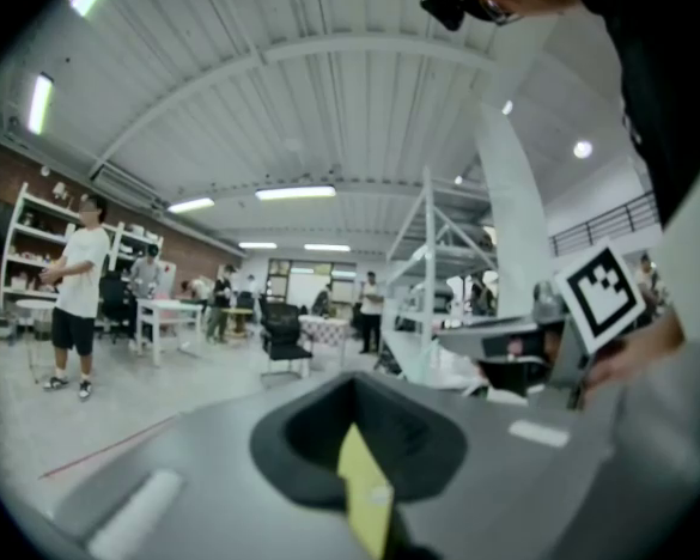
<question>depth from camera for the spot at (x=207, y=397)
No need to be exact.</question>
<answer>126 centimetres</answer>
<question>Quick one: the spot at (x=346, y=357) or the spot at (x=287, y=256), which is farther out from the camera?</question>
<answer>the spot at (x=287, y=256)</answer>
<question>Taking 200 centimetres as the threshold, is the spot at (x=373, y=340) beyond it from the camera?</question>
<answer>yes</answer>
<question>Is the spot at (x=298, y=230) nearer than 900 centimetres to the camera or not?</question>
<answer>yes</answer>
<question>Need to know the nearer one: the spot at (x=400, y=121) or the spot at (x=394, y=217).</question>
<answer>the spot at (x=400, y=121)</answer>
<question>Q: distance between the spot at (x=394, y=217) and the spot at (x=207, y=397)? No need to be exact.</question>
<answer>400 centimetres</answer>
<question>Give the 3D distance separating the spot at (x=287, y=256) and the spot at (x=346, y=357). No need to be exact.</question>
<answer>316 centimetres</answer>
